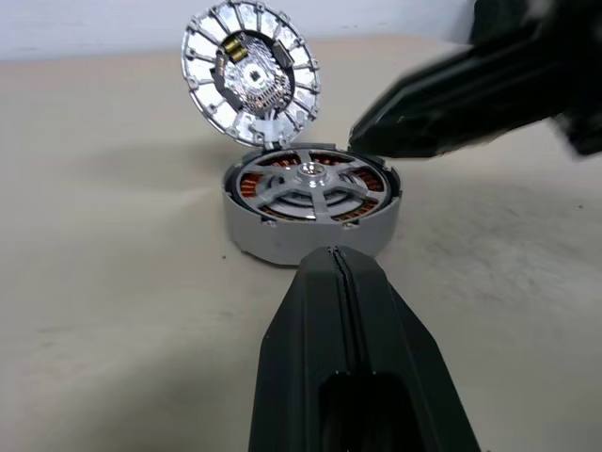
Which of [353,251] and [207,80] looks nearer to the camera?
[353,251]

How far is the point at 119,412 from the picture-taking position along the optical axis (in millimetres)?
117

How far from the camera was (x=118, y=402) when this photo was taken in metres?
0.120

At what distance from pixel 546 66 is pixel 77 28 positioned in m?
0.596

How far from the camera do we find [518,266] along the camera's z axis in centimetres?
18.1

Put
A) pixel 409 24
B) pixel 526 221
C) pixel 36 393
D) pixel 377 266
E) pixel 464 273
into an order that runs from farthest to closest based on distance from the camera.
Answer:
pixel 409 24 → pixel 526 221 → pixel 464 273 → pixel 36 393 → pixel 377 266

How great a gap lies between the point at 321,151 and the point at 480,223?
0.332ft

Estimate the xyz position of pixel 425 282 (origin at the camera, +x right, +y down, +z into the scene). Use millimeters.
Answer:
(58, 25, 170)

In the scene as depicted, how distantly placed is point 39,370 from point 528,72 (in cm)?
18.8

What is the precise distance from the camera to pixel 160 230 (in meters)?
0.203

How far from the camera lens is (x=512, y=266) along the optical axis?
0.596ft

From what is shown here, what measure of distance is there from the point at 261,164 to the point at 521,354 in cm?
15.5

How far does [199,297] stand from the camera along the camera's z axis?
0.160m

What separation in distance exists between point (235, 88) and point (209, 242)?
0.096m

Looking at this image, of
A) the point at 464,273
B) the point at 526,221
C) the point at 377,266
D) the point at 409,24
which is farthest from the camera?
the point at 409,24

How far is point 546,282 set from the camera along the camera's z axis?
17.2 centimetres

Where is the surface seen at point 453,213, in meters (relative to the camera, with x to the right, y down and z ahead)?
(0.091, -0.009, 0.219)

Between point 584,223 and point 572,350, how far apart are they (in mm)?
106

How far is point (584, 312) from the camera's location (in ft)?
0.514

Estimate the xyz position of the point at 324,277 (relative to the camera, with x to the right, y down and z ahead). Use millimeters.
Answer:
(5, 10, 77)

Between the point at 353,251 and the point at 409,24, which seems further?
the point at 409,24

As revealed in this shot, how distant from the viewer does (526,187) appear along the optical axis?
24.6cm

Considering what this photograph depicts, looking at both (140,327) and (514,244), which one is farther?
(514,244)
